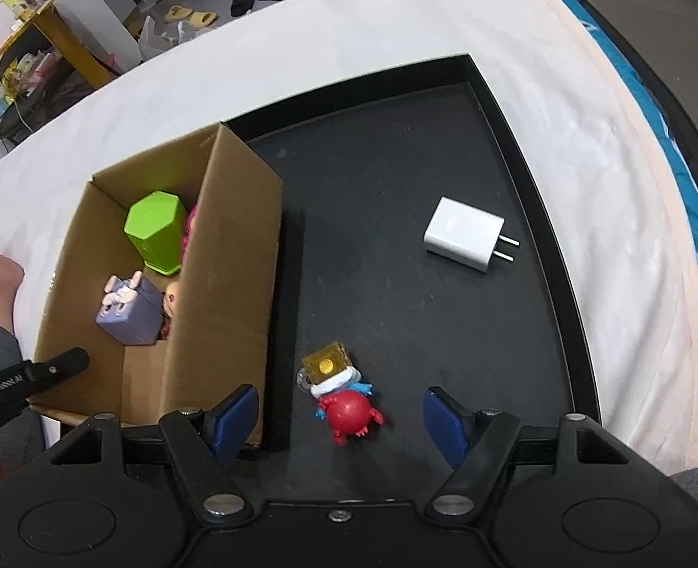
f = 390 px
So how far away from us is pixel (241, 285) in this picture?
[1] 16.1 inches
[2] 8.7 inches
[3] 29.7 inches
[2] 8.7 inches

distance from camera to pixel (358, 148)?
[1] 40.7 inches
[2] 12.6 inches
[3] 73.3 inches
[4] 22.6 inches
[2] 12.6 inches

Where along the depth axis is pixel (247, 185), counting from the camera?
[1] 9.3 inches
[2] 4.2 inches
[1] 9.3 inches

